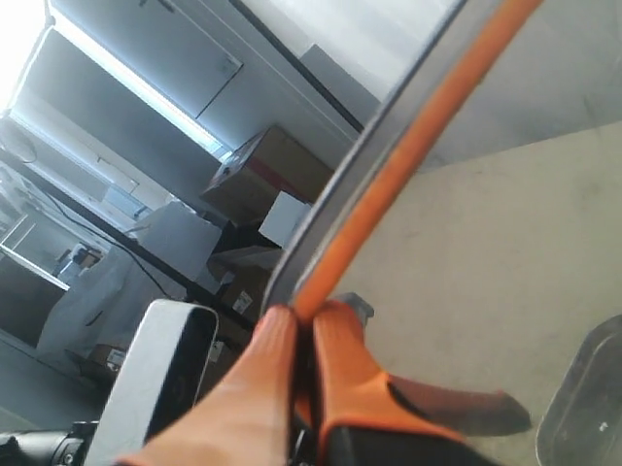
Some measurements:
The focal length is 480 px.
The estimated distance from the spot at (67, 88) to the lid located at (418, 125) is 3.0 metres.
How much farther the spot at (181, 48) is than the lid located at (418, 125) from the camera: 1.9 metres.
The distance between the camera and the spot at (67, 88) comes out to 2.7 metres.
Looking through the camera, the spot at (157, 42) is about 2.1 metres away.
